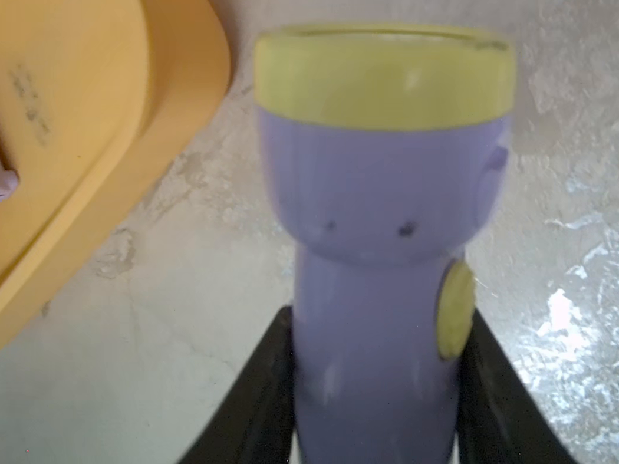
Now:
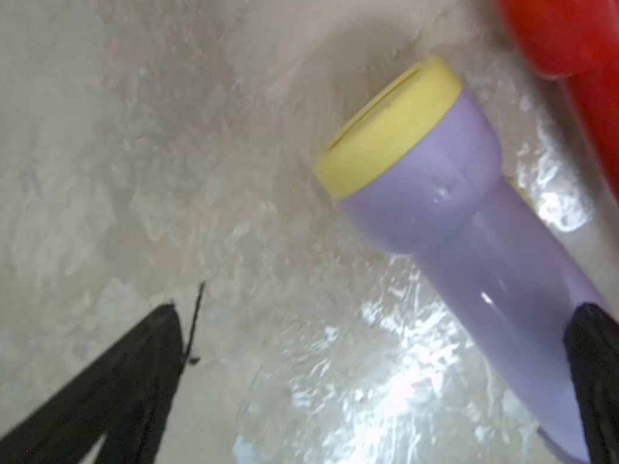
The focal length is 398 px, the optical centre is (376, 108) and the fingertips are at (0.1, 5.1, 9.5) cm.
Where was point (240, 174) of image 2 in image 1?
out of view
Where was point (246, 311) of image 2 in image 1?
[602, 193]
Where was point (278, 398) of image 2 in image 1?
[606, 273]
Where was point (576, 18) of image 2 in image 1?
out of view
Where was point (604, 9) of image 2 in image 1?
out of view
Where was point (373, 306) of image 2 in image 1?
out of view
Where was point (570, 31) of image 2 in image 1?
out of view
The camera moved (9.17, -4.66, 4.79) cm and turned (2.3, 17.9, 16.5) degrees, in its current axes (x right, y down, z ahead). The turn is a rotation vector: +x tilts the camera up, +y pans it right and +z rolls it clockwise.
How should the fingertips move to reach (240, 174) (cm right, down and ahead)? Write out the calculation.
Match in image 1: out of view, so can't triangulate
Depth by eye ≈ 13.7 cm
Right of the camera ≈ -4.7 cm
Down from the camera ≈ 2.1 cm
From the fingertips = (right, down, depth) − fingertips = (-4.7, 2.1, 13.7) − (0.1, 5.1, 9.5) = (-4.8, -3.0, 4.2) cm
If I closed now, would that point be between the fingertips? no
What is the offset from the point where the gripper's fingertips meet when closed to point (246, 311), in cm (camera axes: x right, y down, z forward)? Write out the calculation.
Match in image 1: (602, 193)
Lens distortion: small
Without the rotation = (602, 193) rotated by (-2.3, -17.9, -16.5) degrees = (475, 155)
Shift in x = 475 − 246 = 229 px
Pixels from centre = 475 − 376 = 99 px
Depth = (focal length × move right − pixels from centre × move ahead) ÷ shift = (398 × 9.17 − 99 × 4.79) ÷ 229 = (3649.66 − 474.21) ÷ 229 = 3175.45 ÷ 229 = 13.9 cm
Right of the camera ≈ -4.6 cm
Down from the camera ≈ 6.6 cm
From the fingertips = (right, down, depth) − fingertips = (-4.6, 6.6, 13.9) − (0.1, 5.1, 9.5) = (-4.7, 1.5, 4.4) cm
If I closed now, would that point be between the fingertips? no
